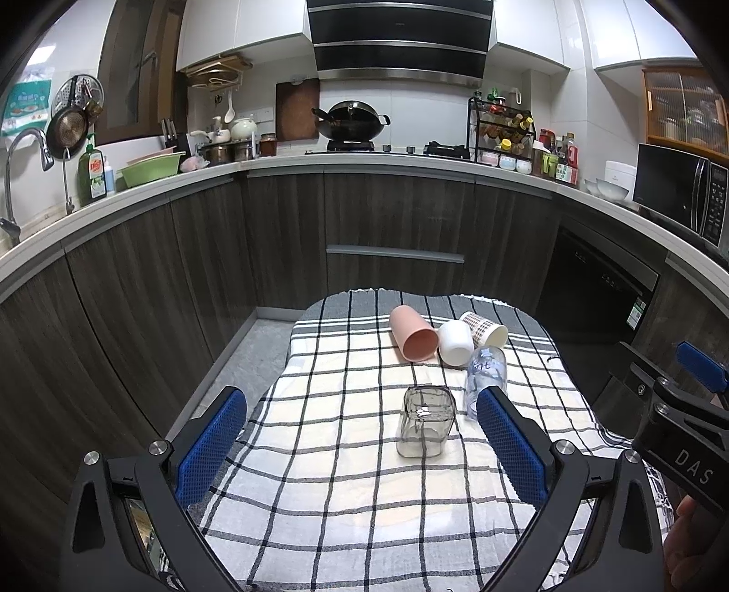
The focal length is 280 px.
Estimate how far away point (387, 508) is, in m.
0.28
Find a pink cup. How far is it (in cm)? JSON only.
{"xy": [416, 338], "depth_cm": 53.4}
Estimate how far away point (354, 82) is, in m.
1.22
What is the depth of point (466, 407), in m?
0.42
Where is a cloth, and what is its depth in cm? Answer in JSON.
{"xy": [315, 500], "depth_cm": 28.4}
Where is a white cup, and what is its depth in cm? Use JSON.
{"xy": [454, 334], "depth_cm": 49.3}
